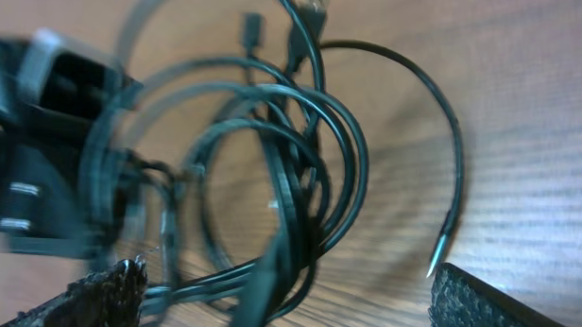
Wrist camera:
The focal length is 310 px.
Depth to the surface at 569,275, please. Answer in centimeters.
About 15.5 cm.
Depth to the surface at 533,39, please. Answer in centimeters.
About 20.0 cm.
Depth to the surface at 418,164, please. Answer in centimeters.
About 22.0 cm.
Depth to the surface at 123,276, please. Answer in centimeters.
About 8.1 cm.
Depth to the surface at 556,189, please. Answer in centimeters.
About 16.9 cm.
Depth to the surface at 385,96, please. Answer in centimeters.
About 25.6 cm.
